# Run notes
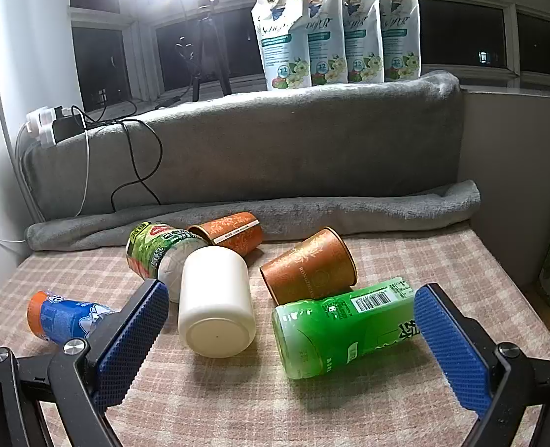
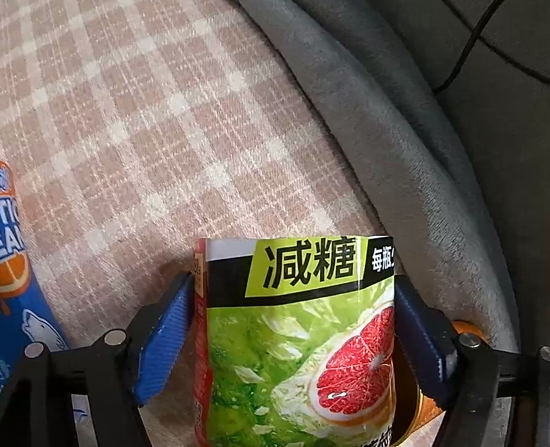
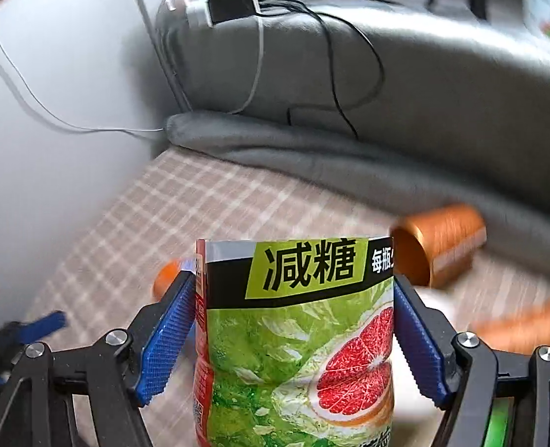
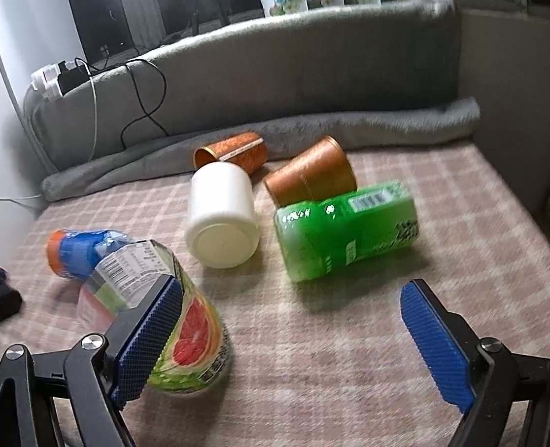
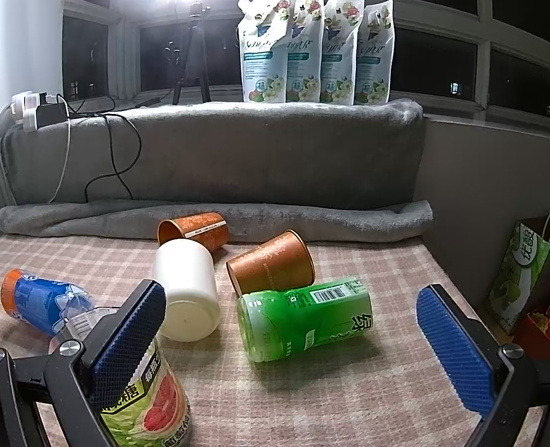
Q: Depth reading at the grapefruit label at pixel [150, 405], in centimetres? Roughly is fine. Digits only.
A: 15
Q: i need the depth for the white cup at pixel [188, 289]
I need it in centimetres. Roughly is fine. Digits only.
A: 26
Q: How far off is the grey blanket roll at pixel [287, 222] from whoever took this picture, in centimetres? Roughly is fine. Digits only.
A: 44
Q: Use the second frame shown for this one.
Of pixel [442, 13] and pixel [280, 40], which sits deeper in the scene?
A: pixel [280, 40]
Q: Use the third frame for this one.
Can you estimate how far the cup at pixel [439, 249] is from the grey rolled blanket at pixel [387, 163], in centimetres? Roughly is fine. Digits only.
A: 13
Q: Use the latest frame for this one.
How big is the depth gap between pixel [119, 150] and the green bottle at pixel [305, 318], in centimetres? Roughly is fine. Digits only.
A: 19
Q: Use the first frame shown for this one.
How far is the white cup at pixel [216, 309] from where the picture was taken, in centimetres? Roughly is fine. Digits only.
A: 24
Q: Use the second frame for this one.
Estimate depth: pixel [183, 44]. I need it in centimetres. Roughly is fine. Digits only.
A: 14
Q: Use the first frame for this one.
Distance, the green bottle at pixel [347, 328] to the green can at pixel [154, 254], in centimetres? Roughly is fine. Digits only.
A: 20
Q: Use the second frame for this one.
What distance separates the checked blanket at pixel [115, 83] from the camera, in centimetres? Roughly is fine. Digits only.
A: 13
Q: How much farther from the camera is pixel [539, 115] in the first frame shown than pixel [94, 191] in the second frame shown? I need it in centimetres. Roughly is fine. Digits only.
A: 21
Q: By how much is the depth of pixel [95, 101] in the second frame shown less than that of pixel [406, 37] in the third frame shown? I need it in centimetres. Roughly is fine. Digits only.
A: 9
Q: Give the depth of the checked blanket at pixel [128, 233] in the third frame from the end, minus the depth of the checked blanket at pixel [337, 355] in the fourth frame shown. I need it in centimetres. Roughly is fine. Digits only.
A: 20
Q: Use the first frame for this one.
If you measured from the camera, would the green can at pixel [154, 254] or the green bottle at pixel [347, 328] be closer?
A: green bottle
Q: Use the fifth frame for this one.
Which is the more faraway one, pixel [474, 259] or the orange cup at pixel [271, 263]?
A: pixel [474, 259]
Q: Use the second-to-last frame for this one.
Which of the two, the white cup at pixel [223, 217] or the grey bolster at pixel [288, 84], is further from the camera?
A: grey bolster
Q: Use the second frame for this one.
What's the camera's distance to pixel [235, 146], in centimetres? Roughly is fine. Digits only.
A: 15
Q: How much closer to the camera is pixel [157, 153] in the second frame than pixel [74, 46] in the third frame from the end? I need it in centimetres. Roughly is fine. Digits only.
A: 20
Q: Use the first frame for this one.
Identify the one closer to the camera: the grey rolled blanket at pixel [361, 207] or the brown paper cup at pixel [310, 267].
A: brown paper cup
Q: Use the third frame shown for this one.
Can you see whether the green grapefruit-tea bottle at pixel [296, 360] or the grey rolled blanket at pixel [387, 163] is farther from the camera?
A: grey rolled blanket
